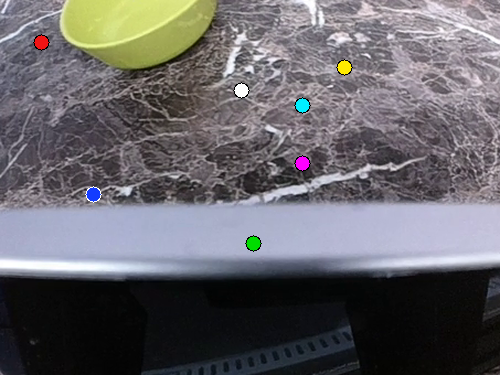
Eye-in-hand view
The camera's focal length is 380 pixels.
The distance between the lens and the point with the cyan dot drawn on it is 22.1 centimeters.
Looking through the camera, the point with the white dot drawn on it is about 23.2 centimeters away.
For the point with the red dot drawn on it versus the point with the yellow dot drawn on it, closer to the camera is the point with the yellow dot drawn on it.
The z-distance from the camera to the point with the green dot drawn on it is 4.1 centimeters.
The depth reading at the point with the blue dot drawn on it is 22.6 centimeters.
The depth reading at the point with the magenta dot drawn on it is 20.7 centimeters.
